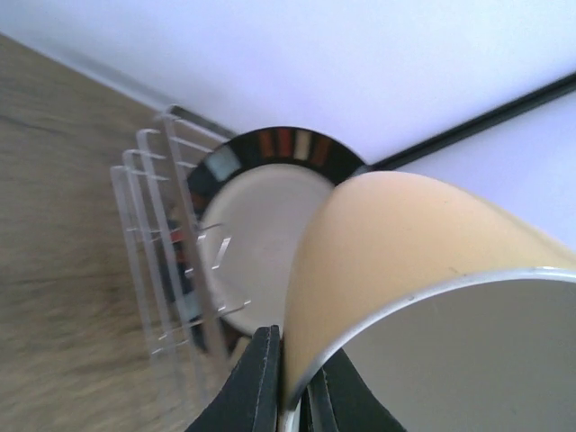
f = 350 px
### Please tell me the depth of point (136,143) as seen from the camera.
The depth is 406 mm.

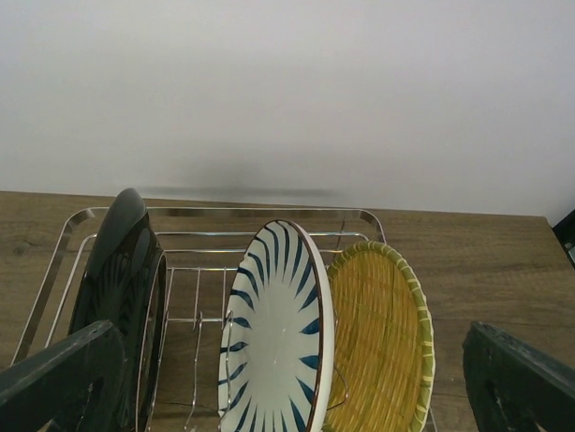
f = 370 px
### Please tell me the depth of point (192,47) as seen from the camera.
The depth is 339 mm.

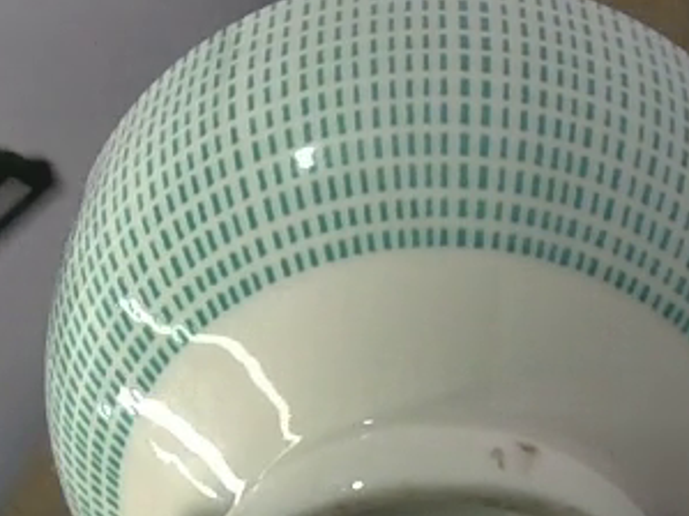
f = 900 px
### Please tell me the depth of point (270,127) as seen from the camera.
The depth is 97 mm.

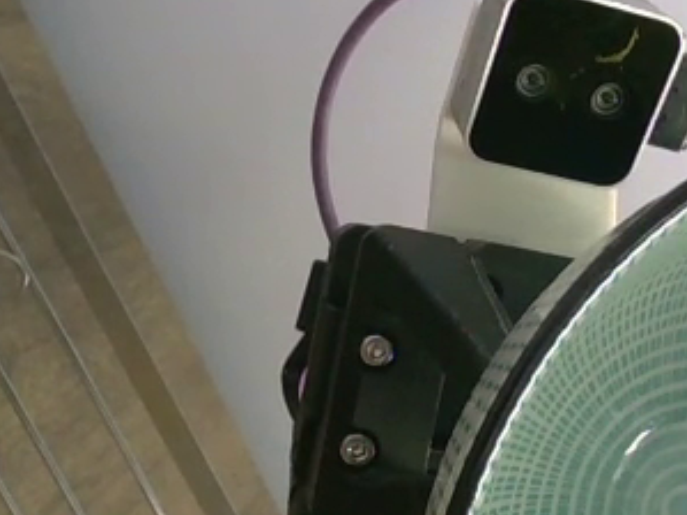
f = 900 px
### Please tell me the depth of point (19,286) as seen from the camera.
The depth is 544 mm.

